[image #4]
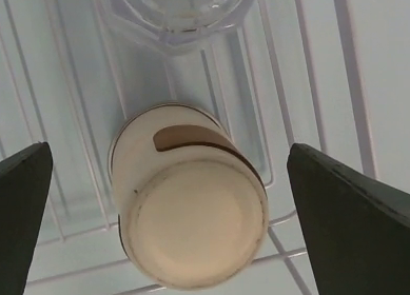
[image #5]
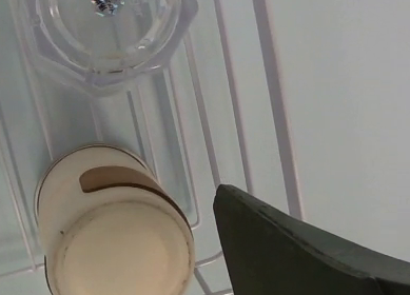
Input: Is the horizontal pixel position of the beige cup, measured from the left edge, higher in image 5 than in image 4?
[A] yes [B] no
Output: B
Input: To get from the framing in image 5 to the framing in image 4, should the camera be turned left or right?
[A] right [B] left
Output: B
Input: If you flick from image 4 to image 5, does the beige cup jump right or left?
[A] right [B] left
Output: B
